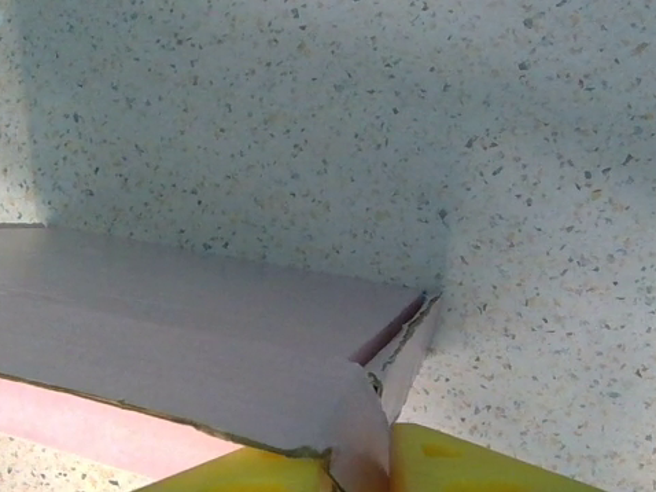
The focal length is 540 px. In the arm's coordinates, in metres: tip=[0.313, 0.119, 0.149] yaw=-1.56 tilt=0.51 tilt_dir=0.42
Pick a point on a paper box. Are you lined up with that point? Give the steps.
Paper box: pixel (140, 358)
Spot straight below the gripper: (360, 450)
Gap right in the image ~ -0.042 m
Gap up in the image ~ 0.014 m
Image right, in the arm's axes = (cos(yaw), sin(yaw)) = (cos(-1.56), sin(-1.56)) = (0.011, -1.000)
Image up, in the arm's axes = (-sin(yaw), cos(yaw)) = (1.000, 0.011)
Move = gap right * image right + gap up * image up = -0.042 * (0.011, -1.000) + 0.014 * (1.000, 0.011) = (0.014, 0.042) m
Target = tip + move = (0.313, 0.119) + (0.014, 0.042) = (0.327, 0.161) m
Distance to move = sqrt(0.014**2 + 0.042**2) = 0.044 m
Lined up (within 0.02 m)? 0.044 >= 0.02, so no
